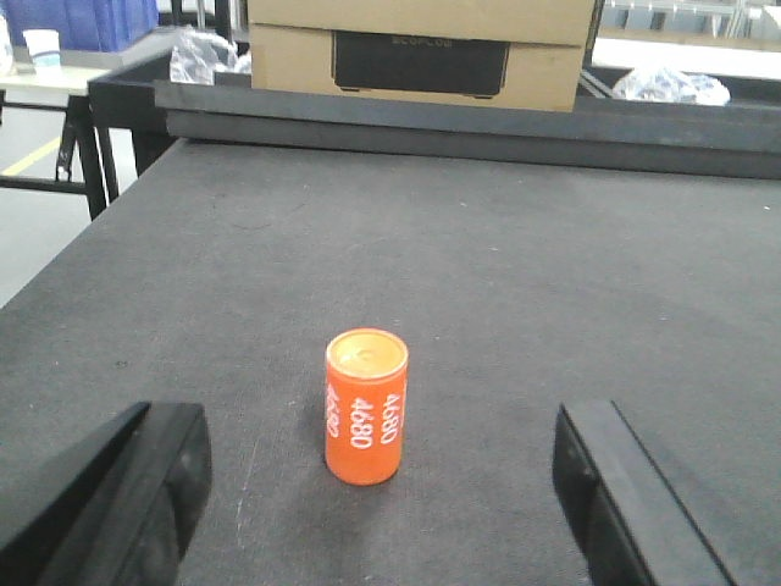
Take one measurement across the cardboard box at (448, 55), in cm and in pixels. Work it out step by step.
Actual span ≈ 45.6 cm
Edge pixels: (253, 55), (582, 55)
Span in the image = 582 - 253 = 329 px
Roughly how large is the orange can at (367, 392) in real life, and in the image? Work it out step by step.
Actual span ≈ 8.9 cm
Edge pixels: (367, 329), (367, 484)
Span in the image = 484 - 329 = 155 px
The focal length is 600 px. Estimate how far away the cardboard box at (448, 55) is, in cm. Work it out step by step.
Distance from the camera = focal length * actual span / span in the image = 600 * 45.6 / 329 = 83.2 cm
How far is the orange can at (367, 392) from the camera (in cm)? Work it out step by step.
Distance from the camera = focal length * actual span / span in the image = 600 * 8.9 / 155 = 34.5 cm
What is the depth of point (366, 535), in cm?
32.3
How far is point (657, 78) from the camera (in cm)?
158.0
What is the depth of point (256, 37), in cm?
84.4
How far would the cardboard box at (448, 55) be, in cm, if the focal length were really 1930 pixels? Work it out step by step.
Distance from the camera = focal length * actual span / span in the image = 1930 * 45.6 / 329 = 267.5 cm
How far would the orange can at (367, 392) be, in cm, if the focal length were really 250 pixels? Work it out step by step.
Distance from the camera = focal length * actual span / span in the image = 250 * 8.9 / 155 = 14.4 cm
